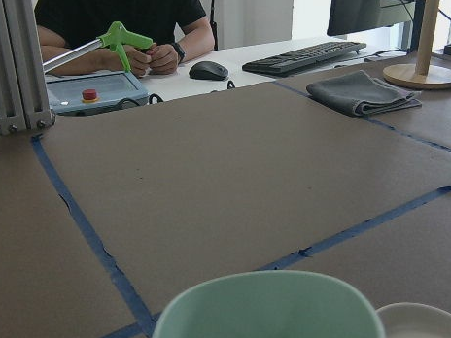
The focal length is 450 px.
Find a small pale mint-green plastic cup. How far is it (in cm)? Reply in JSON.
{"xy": [266, 320], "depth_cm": 18.5}
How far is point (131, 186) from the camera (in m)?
0.45
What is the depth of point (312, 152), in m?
0.52
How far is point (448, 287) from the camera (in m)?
0.31
